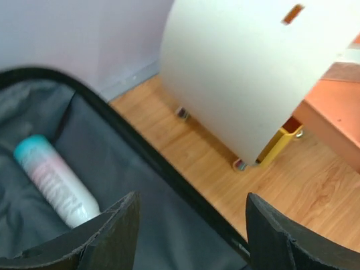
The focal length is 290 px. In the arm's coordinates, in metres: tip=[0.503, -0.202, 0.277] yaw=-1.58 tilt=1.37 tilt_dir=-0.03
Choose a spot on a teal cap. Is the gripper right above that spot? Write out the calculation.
Teal cap: pixel (30, 145)
Spot straight below the gripper: (169, 264)
Offset right in the image ≈ -0.183 m
Offset up in the image ≈ 0.130 m
Image right, in the arm's axes = (cos(yaw), sin(yaw)) = (cos(-1.58), sin(-1.58)) = (-0.009, -1.000)
Image up, in the arm's axes = (-sin(yaw), cos(yaw)) = (1.000, -0.009)
Move = offset right * image right + offset up * image up = -0.183 * (-0.009, -1.000) + 0.130 * (1.000, -0.009) = (0.132, 0.182) m
New position = tip + move = (0.503, -0.202) + (0.132, 0.182) = (0.635, -0.020) m
Distance to move = sqrt(0.132^2 + 0.182^2) = 0.225 m
Lined up (within 0.02 m)? 0.225 >= 0.02, so no
